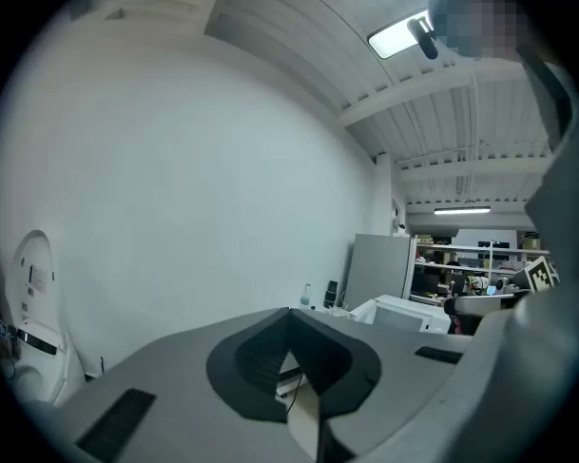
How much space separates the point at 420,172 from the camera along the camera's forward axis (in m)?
1.818

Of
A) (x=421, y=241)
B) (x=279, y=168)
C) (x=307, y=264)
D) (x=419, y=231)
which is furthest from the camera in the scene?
(x=419, y=231)

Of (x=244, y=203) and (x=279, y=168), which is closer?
(x=244, y=203)

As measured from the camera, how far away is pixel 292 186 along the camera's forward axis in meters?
1.025

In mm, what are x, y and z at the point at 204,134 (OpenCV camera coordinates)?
(-486, -558, 672)

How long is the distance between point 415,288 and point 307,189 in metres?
3.182

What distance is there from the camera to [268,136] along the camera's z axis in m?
0.906

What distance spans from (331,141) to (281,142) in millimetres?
648

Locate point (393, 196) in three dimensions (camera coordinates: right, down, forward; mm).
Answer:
(1465, -509, 1748)

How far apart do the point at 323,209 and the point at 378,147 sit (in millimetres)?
1644

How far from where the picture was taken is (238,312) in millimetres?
787

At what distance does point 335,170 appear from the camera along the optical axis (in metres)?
1.322

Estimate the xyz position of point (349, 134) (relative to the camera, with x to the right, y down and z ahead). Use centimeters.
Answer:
(74.3, -122.5, 153.5)

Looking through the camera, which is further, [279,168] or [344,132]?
[344,132]

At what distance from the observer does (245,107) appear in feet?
2.617

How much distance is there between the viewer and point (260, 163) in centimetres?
88.1

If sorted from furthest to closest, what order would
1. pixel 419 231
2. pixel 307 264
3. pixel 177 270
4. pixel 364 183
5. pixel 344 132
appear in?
pixel 419 231 → pixel 364 183 → pixel 344 132 → pixel 307 264 → pixel 177 270

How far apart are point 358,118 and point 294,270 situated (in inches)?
67.89

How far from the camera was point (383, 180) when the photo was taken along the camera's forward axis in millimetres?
1802

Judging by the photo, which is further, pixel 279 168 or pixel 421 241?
pixel 421 241

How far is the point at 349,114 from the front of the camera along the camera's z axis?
4.138ft

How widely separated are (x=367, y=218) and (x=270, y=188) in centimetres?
138.6

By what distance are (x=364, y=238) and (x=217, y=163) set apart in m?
1.298
